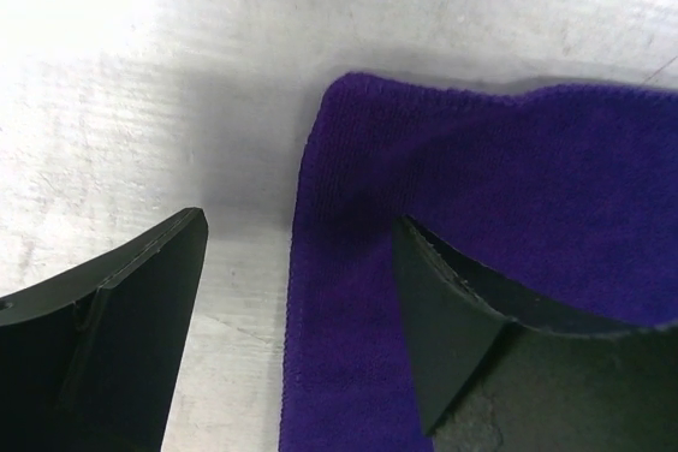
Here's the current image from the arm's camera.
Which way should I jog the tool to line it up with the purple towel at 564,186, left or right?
Should be right.

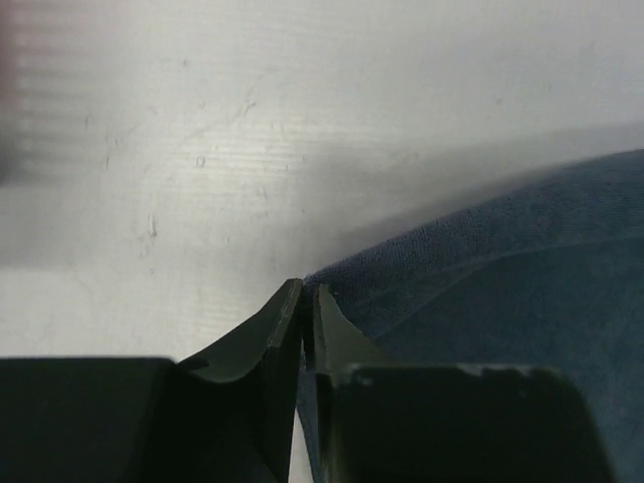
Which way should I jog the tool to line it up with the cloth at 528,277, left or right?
Should be right.

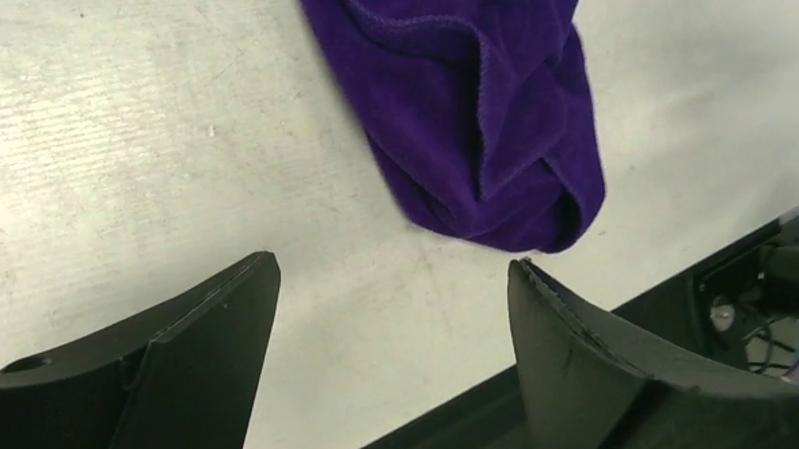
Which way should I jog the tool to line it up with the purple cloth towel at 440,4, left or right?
Should be right.

